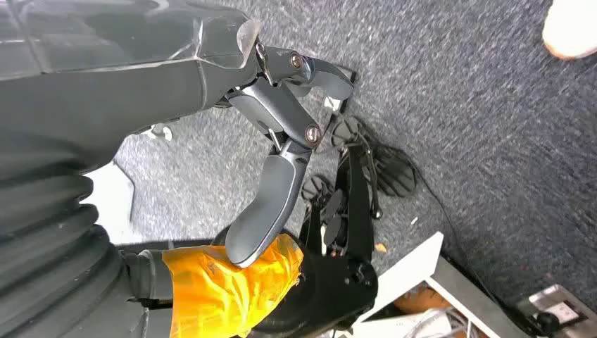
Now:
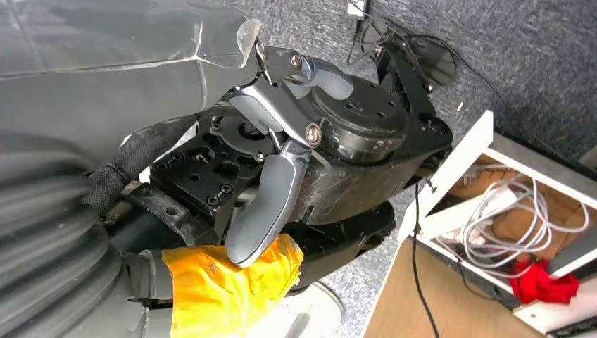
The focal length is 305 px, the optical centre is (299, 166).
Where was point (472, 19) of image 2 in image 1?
[437, 145]
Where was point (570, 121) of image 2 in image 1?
[512, 266]
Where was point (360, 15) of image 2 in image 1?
[335, 110]
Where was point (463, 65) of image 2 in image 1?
[423, 183]
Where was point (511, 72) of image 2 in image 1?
[465, 204]
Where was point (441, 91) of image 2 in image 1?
[399, 200]
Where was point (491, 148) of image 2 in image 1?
[432, 278]
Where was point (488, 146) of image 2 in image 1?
[431, 276]
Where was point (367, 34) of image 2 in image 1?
[339, 129]
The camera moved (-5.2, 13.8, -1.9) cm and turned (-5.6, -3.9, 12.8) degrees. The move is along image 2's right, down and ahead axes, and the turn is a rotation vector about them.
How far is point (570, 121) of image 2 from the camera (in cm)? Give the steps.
Match in image 1: (512, 266)
Lens distortion: small
Corrected for the turn = (512, 266) rotated by (5.6, 3.9, -12.8) degrees = (554, 186)
Shift in y = 186 - 121 = 65 px
Pixels from centre = 186 - 166 = 20 px
Depth = (focal length * move down - pixels from centre * move ahead) / shift = (305 * 13.8 - 20 * (-1.9)) / 65 = (4209 - (-38)) / 65 = 4247 / 65 = 65.3 cm
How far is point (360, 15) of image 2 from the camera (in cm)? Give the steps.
Match in image 1: (335, 110)
Lens distortion: small
Corrected for the turn = (335, 110) rotated by (5.6, 3.9, -12.8) degrees = (340, 69)
Shift in y = 69 - 15 = 54 px
Pixels from centre = 69 - 166 = -97 px
Depth = (focal length * move down - pixels from centre * move ahead) / shift = (305 * 13.8 - (-97) * (-1.9)) / 54 = (4209 - 184.3) / 54 = 4024.7 / 54 = 74.5 cm
